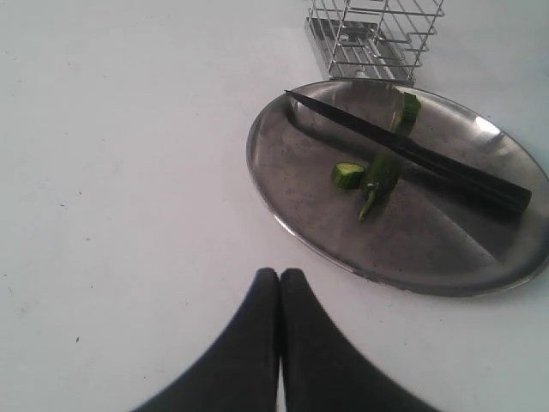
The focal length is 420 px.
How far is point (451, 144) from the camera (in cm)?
40.3
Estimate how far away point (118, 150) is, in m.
0.346
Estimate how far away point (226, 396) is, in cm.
6.2
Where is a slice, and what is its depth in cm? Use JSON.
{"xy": [346, 175], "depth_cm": 34.2}
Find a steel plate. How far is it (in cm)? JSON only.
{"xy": [428, 257], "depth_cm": 29.8}
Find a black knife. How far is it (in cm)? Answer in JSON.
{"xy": [411, 153], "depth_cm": 35.2}
